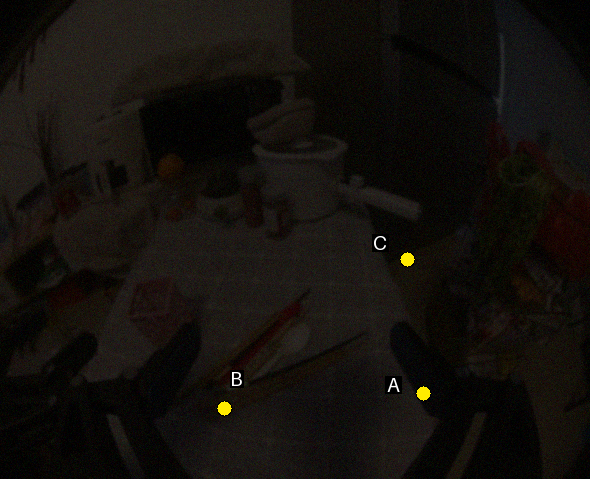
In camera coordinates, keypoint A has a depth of 2.7 inches.
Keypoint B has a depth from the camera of 9.7 inches.
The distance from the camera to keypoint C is 35.9 inches.
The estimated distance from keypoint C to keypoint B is 35.7 inches.
